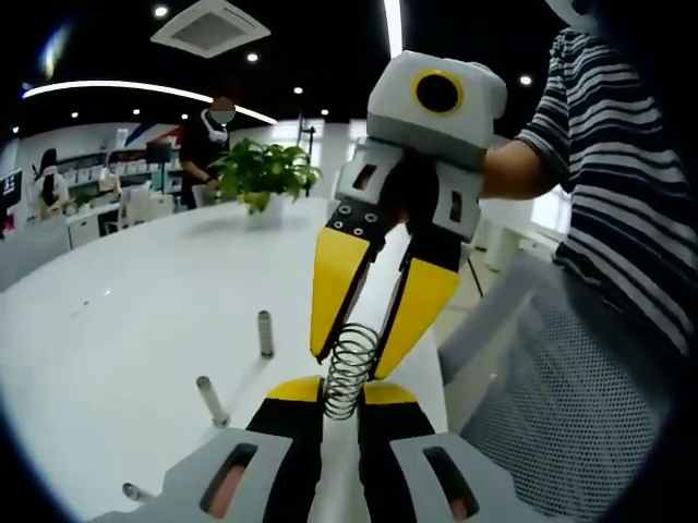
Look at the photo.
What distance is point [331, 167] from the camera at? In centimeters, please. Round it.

425 cm

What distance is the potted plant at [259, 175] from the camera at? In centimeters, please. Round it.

69 cm

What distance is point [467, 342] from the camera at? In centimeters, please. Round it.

25 cm

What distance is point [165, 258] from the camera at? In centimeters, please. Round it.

44 cm

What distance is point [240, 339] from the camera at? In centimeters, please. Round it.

25 cm

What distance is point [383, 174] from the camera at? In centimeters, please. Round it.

11 cm

